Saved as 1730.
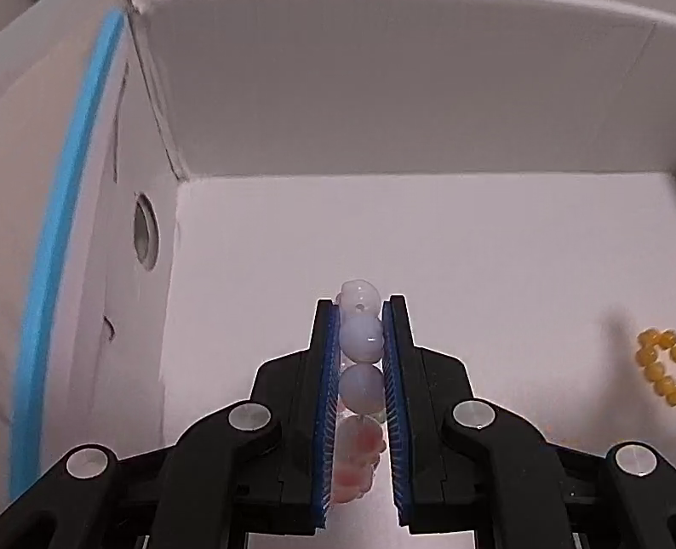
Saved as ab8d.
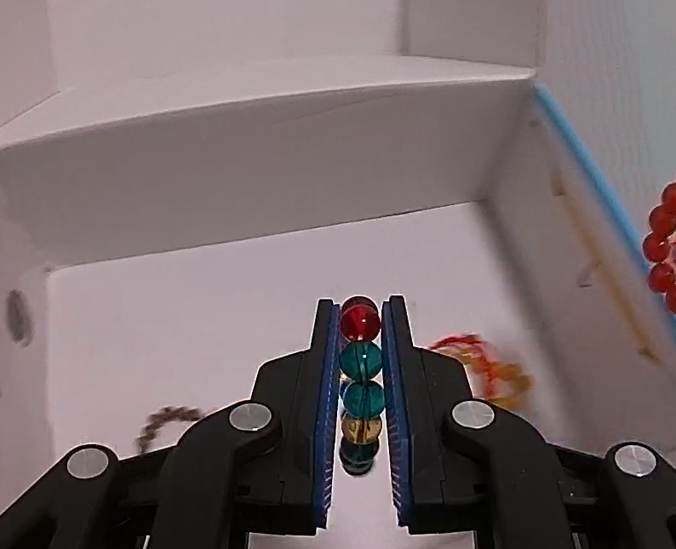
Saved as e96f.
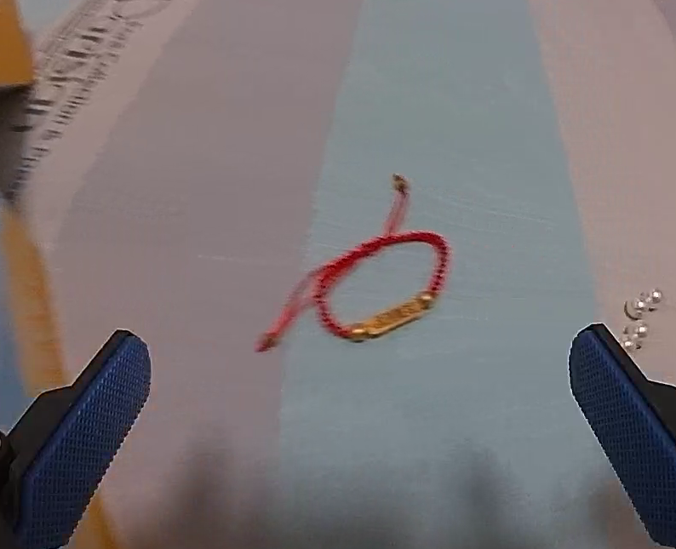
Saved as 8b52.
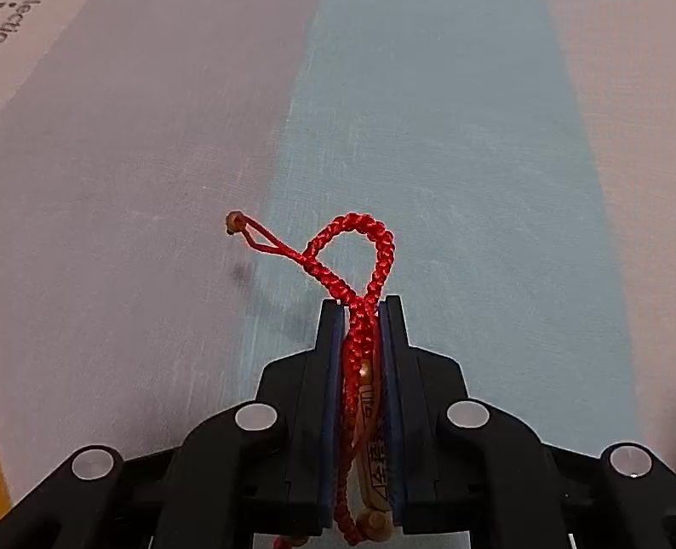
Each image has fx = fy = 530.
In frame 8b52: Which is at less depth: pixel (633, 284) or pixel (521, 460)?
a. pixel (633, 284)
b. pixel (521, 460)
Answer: b. pixel (521, 460)
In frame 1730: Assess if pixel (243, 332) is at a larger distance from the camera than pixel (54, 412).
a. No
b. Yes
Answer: b. Yes
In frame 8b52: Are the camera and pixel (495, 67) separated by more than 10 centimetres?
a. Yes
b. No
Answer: a. Yes
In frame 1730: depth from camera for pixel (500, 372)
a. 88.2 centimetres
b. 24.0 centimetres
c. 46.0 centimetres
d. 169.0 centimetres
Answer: b. 24.0 centimetres
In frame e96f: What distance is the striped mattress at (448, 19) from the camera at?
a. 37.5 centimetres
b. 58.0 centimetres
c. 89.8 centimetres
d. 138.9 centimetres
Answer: a. 37.5 centimetres
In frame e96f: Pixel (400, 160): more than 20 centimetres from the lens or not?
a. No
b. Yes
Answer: b. Yes
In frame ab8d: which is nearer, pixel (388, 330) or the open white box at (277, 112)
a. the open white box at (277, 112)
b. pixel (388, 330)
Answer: b. pixel (388, 330)
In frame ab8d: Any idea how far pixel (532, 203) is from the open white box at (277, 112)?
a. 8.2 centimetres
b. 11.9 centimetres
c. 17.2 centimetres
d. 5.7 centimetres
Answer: c. 17.2 centimetres
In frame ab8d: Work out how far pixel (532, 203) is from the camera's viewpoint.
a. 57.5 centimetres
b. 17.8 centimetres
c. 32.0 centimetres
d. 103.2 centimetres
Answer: c. 32.0 centimetres
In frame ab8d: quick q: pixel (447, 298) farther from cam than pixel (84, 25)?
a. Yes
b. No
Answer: b. No
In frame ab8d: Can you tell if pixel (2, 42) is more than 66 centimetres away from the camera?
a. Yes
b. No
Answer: b. No
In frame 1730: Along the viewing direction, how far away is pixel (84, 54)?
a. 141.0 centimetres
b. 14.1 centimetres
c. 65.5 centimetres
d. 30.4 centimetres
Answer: d. 30.4 centimetres
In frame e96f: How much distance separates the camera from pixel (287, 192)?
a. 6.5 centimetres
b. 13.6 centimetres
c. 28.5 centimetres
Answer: c. 28.5 centimetres
